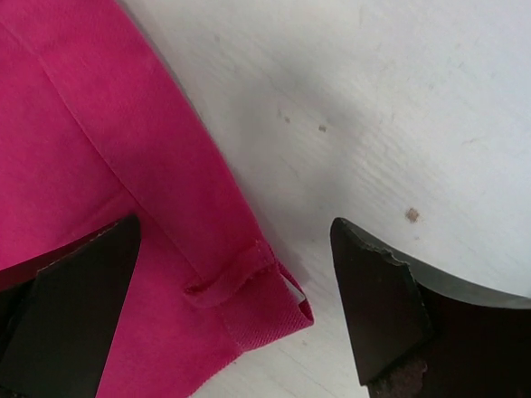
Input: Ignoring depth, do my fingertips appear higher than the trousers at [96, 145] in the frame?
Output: No.
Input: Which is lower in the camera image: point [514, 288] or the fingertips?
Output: Point [514, 288] is lower in the camera image.
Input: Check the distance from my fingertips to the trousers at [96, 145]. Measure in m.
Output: 0.064 m, roughly.
